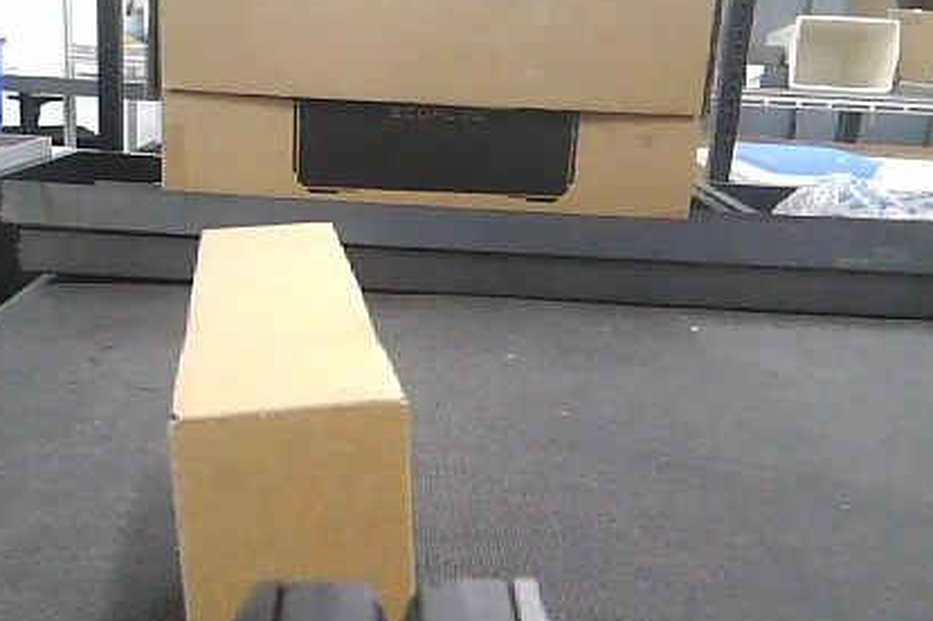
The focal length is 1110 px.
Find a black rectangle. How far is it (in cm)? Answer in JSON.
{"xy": [351, 142], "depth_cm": 93.5}
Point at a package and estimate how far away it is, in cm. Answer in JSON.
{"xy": [351, 68], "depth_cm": 91.3}
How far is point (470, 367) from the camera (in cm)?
76.4
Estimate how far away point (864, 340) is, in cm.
87.6
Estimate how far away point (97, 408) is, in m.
0.66
